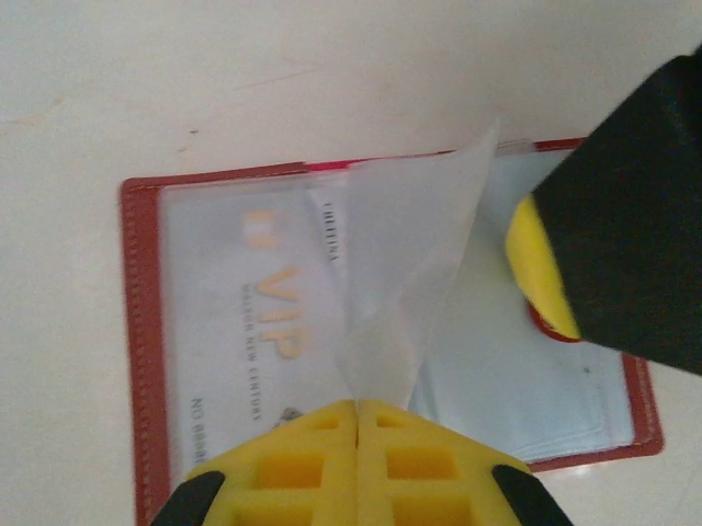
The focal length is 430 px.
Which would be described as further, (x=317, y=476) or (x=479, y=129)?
(x=479, y=129)

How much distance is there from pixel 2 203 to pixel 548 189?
0.515 feet

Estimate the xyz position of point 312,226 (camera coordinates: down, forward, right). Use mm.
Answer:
(-12, 139, -13)

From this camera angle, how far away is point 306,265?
13.8cm

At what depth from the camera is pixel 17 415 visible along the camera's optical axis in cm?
12.7

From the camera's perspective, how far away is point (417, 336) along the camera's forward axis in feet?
0.446

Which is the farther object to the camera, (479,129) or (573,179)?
(479,129)

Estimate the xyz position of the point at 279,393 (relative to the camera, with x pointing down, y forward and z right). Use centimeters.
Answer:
(4.1, 13.3, -2.2)

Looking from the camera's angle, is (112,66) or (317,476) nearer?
(317,476)

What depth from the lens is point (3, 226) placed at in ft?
0.434

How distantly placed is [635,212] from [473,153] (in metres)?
0.073

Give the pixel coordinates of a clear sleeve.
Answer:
(417, 251)

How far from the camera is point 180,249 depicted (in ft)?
0.444

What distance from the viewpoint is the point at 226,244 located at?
137 mm

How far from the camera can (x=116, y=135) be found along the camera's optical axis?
0.138m

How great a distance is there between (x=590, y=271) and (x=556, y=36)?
0.106 metres

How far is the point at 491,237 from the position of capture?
0.142 m

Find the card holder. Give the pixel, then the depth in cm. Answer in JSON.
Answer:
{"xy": [140, 329], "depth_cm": 13.2}

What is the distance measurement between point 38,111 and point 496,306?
160 millimetres
